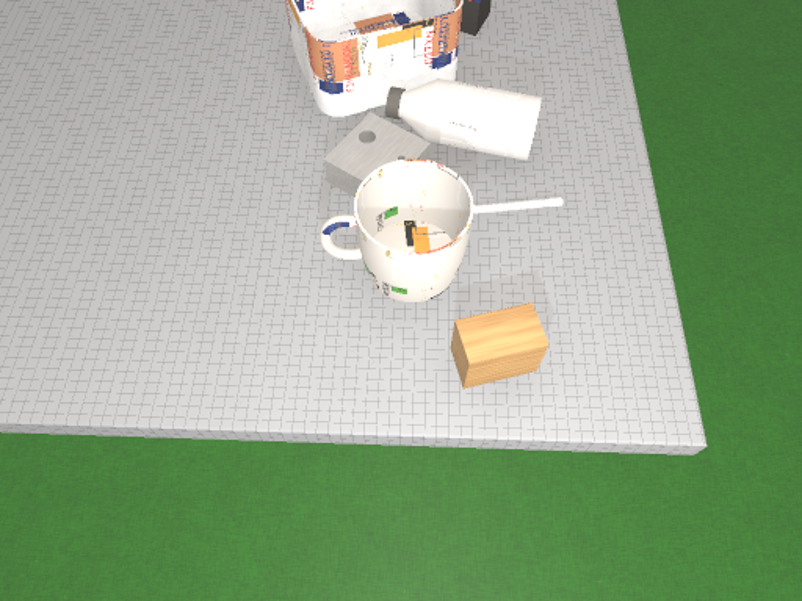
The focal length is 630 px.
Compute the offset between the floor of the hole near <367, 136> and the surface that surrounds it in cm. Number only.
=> 1.5
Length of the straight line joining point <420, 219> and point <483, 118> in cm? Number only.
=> 11.2
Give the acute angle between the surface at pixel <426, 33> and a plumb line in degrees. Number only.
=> 0
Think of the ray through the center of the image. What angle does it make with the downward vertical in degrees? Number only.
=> 29
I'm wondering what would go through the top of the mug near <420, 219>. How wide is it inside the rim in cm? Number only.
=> 9.1
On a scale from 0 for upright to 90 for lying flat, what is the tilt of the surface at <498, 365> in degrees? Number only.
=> 0
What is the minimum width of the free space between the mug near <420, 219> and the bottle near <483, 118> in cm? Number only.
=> 8.2
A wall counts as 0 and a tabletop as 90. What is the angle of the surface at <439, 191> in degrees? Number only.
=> 2
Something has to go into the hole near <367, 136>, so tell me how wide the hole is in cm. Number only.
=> 1.7
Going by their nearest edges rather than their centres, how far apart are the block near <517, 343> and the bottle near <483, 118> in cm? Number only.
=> 17.5
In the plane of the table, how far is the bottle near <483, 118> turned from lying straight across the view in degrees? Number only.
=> 15
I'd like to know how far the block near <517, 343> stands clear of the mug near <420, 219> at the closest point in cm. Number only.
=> 4.5
